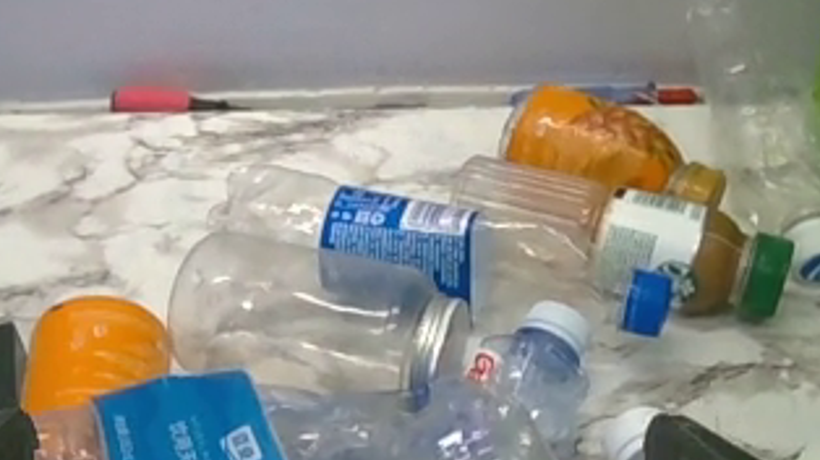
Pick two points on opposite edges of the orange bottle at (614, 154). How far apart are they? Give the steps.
True span ≈ 4.3 cm
Opposite edges: (608, 183), (626, 109)
Apparent span = √((626 - 608)² + (183 - 109)²) = 76 px
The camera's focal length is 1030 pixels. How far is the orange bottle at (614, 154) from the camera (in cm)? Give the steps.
Depth = focal length · true span / apparent span = 1030 · 4.3 / 76 = 58.3 cm
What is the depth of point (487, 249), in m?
0.490
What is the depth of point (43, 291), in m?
0.563
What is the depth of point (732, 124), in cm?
62.1
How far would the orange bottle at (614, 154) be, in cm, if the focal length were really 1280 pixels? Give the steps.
Depth = focal length · true span / apparent span = 1280 · 4.3 / 76 = 72.4 cm
